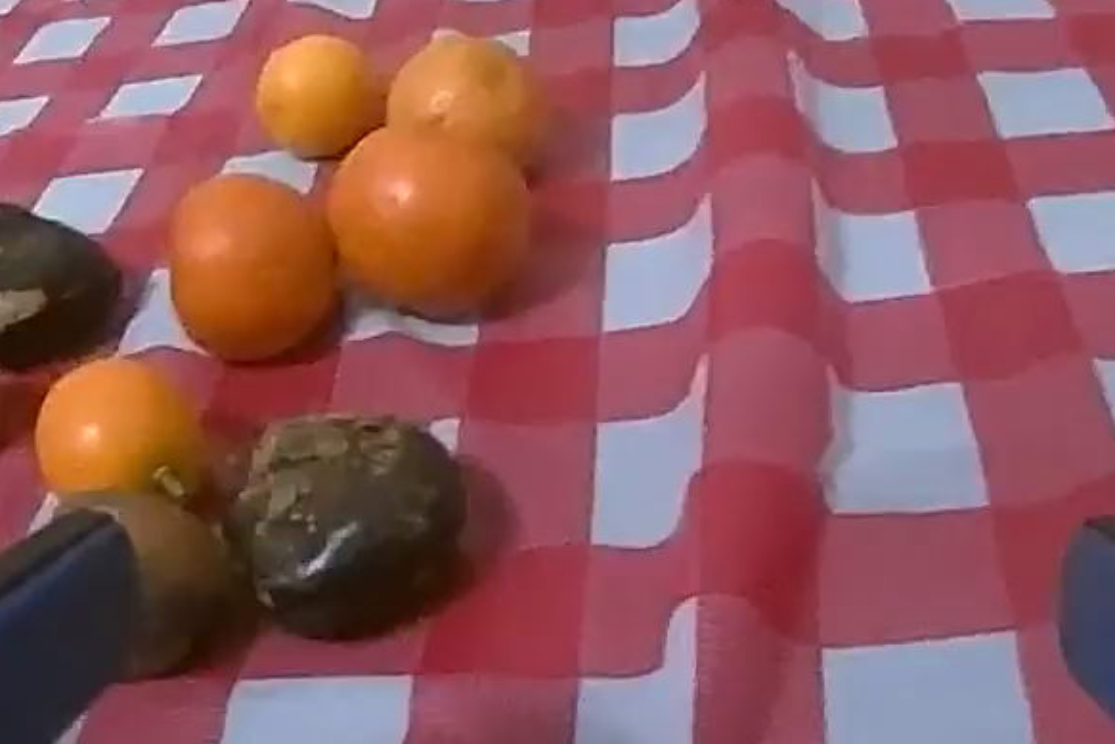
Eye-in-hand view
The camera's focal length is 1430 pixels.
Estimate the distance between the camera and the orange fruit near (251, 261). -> 11 inches
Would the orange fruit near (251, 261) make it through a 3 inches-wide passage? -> yes
